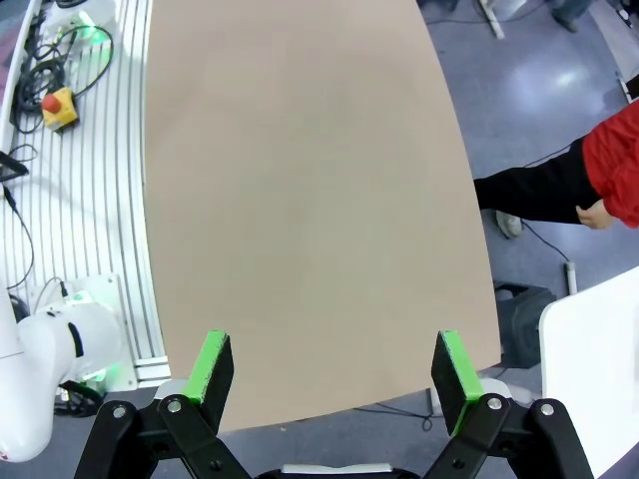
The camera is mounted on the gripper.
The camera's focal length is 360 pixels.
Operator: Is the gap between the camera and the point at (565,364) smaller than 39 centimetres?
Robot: No
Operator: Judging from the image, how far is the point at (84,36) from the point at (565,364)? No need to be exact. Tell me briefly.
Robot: The distance separating the point at (84,36) and the point at (565,364) is roughly 143 centimetres.
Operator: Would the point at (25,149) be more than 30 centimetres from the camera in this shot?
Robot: Yes
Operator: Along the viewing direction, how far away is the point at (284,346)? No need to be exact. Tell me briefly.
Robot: The camera is separated from the point at (284,346) by 57 centimetres.
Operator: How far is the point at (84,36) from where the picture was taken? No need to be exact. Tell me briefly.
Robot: From where the picture was taken, the point at (84,36) is about 66 centimetres away.
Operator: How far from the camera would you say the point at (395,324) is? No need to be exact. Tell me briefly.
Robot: In camera coordinates, the point at (395,324) has a depth of 60 centimetres.
